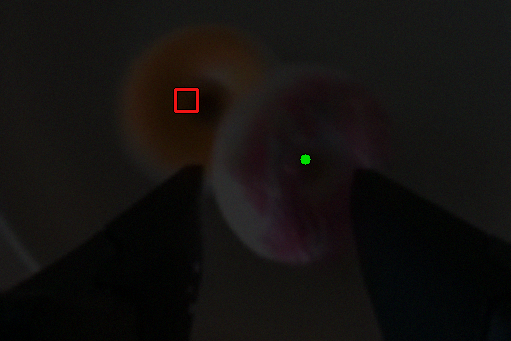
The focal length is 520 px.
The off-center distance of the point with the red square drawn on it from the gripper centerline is 1.0 in to the left.
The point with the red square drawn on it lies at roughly 5.5 in from the camera.
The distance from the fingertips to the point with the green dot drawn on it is 0.4 in.
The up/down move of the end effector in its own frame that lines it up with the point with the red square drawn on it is 0.3 in up.
